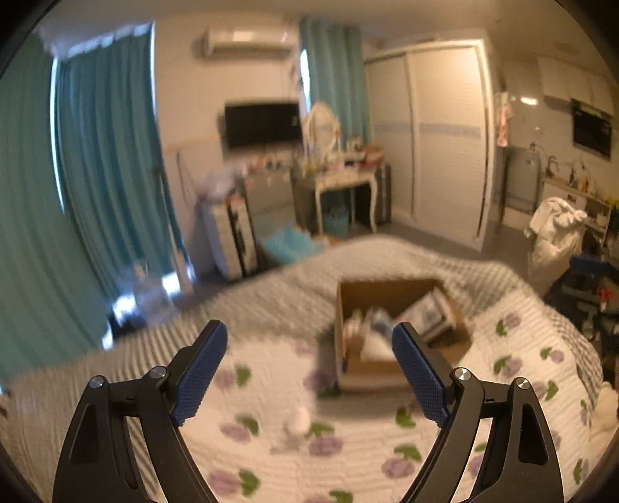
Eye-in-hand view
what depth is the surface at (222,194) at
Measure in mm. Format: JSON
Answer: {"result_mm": 1615}
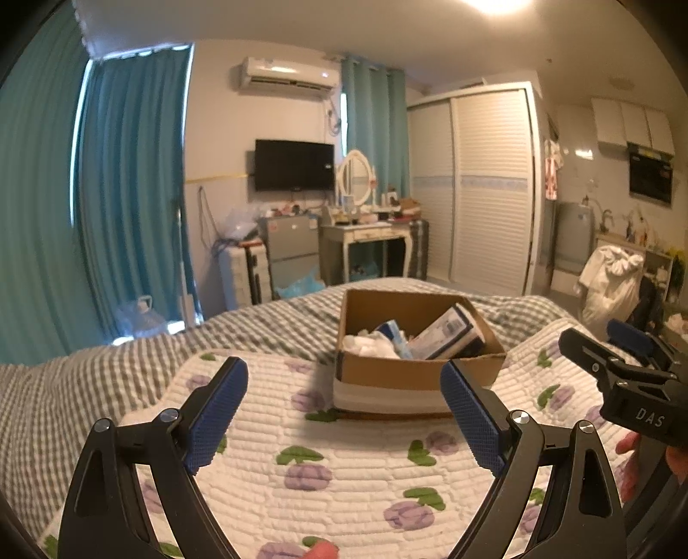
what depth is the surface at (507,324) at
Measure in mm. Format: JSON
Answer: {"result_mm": 473}
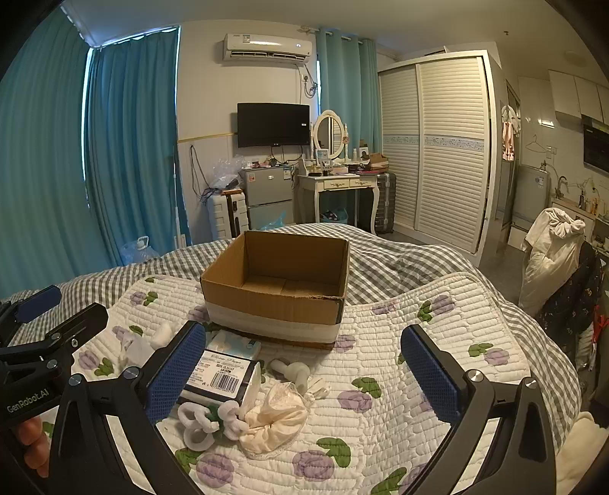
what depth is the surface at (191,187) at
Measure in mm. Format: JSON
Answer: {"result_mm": 1909}
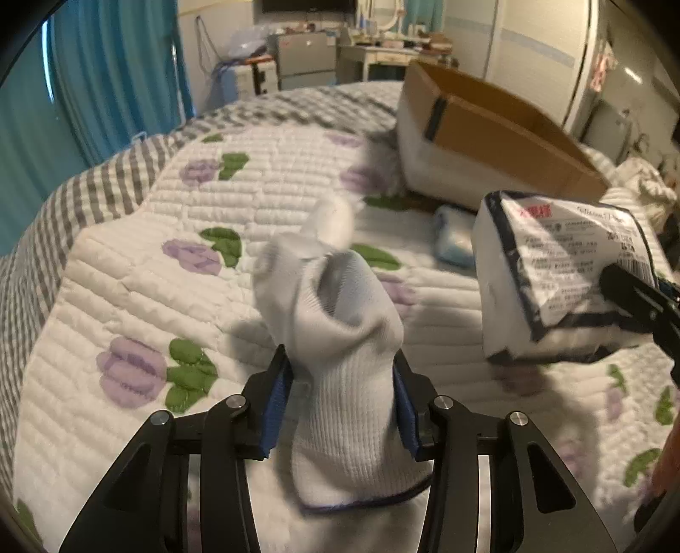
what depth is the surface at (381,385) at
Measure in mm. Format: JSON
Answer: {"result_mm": 89}
